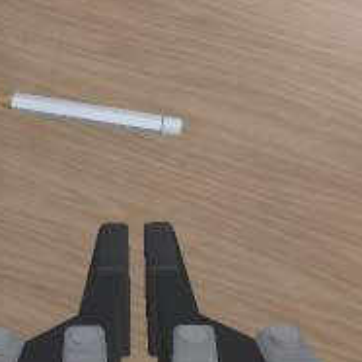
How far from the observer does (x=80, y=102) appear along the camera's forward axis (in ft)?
0.829

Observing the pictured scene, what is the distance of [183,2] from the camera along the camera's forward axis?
25.1cm

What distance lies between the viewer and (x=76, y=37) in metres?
0.250

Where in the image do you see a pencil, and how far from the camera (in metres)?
(90, 113), 0.245 metres

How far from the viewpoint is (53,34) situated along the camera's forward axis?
0.249m

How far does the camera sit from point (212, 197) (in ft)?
0.858
